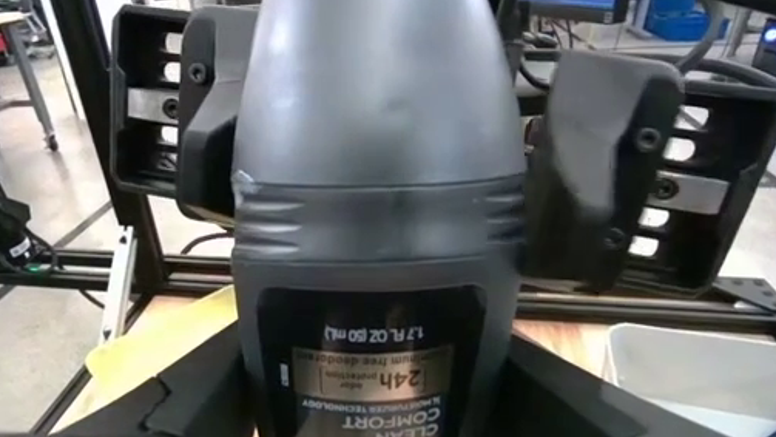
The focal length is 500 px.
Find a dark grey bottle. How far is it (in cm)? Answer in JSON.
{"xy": [378, 165], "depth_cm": 6.7}
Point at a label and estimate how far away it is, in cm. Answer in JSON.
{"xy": [340, 377], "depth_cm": 7.5}
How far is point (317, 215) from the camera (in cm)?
6.9
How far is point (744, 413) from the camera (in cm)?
44.6
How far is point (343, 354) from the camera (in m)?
0.07
